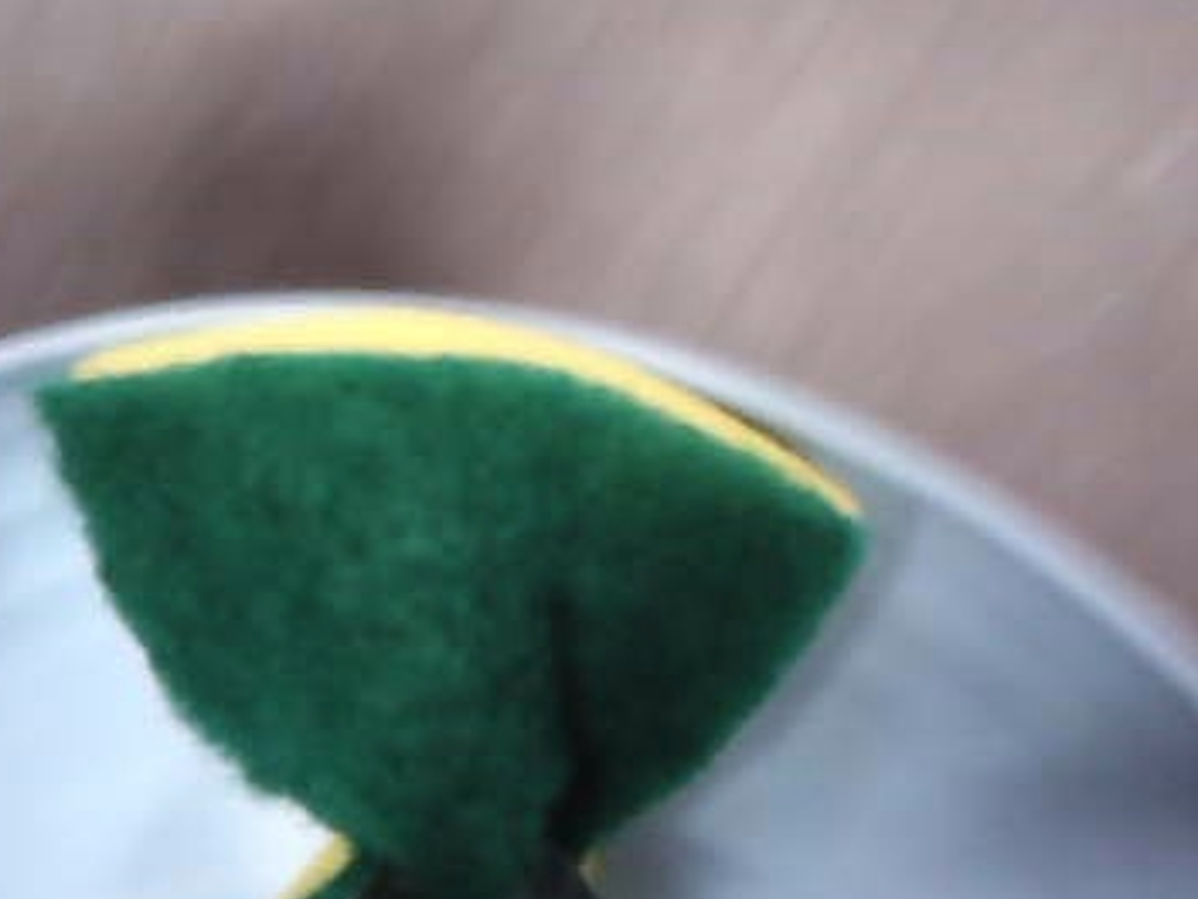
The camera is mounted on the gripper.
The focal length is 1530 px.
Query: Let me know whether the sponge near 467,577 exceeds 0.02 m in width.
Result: yes
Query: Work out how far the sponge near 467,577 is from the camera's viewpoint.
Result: Close to 12.3 cm.
